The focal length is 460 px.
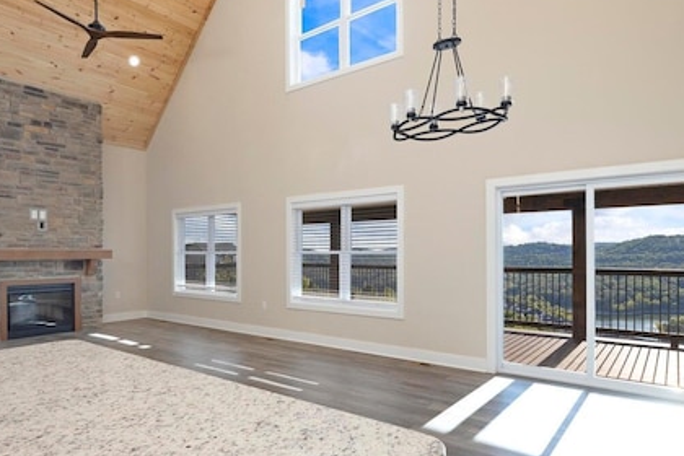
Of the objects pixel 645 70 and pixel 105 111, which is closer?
pixel 645 70

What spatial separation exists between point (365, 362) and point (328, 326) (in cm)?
99

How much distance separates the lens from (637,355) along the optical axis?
4774mm

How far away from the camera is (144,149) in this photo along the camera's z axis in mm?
8421

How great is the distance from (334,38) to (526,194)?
325 cm

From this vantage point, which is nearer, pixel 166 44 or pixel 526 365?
pixel 526 365

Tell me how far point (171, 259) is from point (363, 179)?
163 inches

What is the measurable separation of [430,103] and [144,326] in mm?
5514

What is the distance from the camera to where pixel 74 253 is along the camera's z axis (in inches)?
268

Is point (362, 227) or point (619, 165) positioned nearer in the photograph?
point (619, 165)

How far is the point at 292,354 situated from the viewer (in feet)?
17.8

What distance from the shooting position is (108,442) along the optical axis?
2.85 feet

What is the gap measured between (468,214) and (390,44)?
2.29 metres

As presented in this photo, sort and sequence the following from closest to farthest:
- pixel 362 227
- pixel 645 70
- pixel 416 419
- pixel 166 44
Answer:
pixel 416 419 < pixel 645 70 < pixel 362 227 < pixel 166 44

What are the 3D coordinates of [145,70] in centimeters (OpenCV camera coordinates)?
(-317, -252, 733)

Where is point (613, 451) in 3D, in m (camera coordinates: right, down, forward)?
(1.69, 1.41, 2.94)

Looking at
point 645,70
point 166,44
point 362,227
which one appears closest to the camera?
point 645,70

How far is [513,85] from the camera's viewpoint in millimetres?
4671

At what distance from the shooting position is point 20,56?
6084mm

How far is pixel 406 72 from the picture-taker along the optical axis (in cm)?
532

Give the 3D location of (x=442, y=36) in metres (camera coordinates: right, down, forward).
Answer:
(1.06, -2.05, 5.11)

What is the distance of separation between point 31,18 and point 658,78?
7006mm

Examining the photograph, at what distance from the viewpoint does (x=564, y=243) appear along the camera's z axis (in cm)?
497
